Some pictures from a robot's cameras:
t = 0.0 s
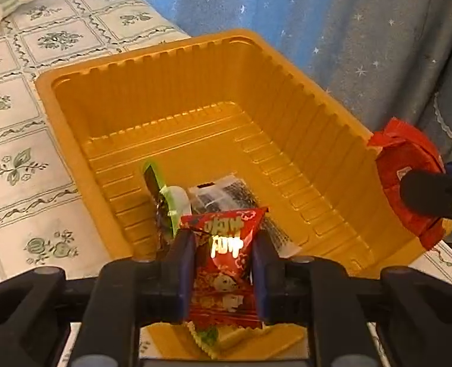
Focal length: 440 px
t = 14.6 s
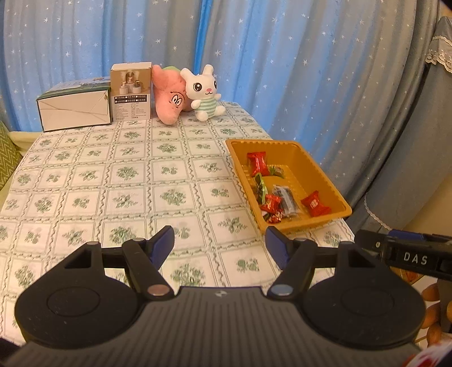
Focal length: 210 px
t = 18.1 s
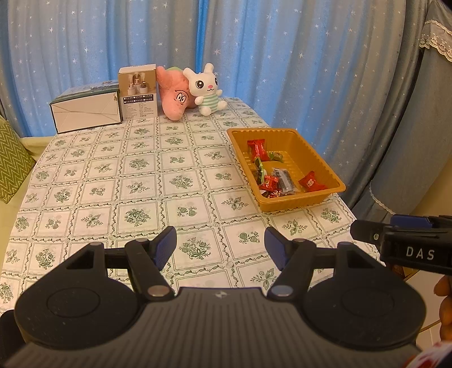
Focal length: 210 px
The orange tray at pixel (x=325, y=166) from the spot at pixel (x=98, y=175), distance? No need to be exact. About 57 cm, straight-line.
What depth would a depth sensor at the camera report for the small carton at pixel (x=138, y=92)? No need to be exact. Roughly 66 cm.
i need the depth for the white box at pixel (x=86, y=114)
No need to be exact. Maybe 62 cm.
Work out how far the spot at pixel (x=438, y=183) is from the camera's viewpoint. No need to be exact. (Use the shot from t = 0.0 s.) Somewhere near 17 cm.
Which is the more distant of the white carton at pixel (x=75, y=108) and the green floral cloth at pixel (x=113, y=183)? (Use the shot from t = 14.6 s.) The white carton is further.
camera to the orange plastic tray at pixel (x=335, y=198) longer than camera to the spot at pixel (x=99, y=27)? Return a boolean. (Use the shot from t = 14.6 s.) false
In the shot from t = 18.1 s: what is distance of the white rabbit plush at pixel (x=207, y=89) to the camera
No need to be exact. 71 cm, roughly.
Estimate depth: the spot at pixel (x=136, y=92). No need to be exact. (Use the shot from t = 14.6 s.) Estimated at 60 cm.
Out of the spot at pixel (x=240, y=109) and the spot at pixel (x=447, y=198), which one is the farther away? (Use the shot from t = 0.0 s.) It's the spot at pixel (x=240, y=109).
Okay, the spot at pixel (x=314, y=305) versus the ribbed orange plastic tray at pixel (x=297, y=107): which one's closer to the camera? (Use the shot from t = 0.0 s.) The closer one is the spot at pixel (x=314, y=305).
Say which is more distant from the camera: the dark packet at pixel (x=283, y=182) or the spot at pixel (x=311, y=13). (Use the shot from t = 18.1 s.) The spot at pixel (x=311, y=13) is further away.
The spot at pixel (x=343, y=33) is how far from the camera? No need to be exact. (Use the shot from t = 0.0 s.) Maybe 111 cm.
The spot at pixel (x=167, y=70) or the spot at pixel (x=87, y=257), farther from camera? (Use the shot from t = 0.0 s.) My answer is the spot at pixel (x=167, y=70).
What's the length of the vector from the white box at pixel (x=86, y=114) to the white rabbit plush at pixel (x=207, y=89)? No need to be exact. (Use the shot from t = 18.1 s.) Around 45 cm, point to point.
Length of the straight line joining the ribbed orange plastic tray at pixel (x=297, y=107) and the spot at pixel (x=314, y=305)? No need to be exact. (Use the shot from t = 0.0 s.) Straight line: 31 cm.
